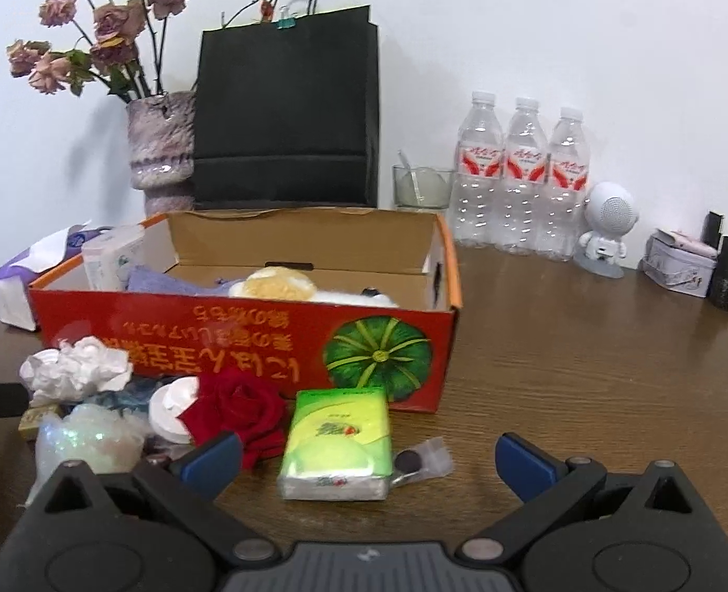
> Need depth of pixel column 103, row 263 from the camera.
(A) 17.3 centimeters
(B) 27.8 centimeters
B
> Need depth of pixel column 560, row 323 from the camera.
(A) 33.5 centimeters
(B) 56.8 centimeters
A
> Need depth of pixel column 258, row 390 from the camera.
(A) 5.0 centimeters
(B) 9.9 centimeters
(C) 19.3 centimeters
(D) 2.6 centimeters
C
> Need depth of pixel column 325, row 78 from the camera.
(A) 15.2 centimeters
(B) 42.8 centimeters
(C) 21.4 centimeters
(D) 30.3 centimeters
B
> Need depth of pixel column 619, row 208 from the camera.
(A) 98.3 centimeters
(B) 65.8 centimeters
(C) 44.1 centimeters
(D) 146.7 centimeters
C
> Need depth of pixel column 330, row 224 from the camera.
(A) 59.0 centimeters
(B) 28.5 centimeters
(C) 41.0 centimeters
C
